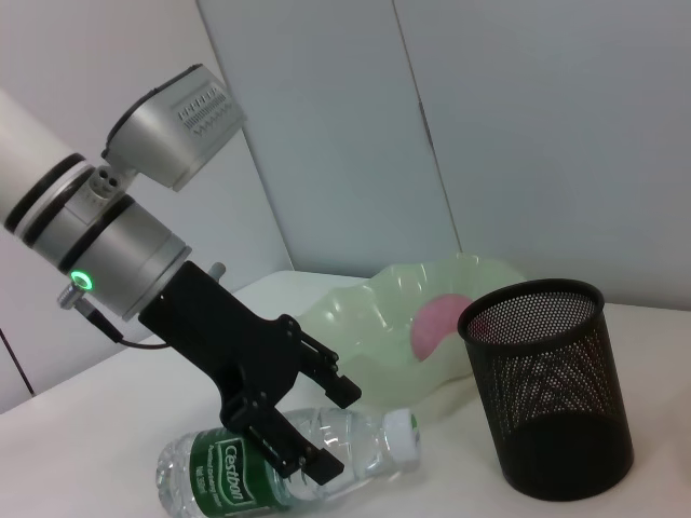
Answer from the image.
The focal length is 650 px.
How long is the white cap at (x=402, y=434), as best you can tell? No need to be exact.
4 centimeters
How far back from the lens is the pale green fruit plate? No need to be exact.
65 centimeters
